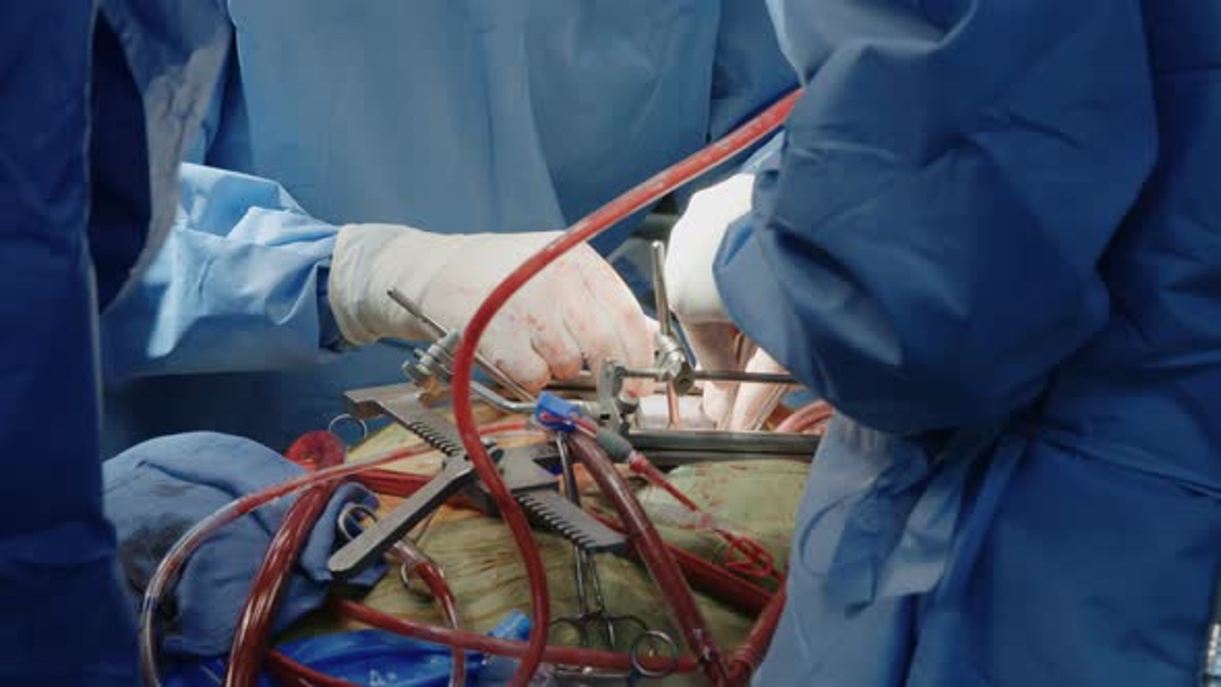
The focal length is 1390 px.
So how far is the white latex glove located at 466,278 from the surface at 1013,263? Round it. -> 38 centimetres.
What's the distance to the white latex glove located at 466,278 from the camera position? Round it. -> 77 centimetres.
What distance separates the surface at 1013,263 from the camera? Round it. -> 45 centimetres.
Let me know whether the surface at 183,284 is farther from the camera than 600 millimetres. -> Yes.
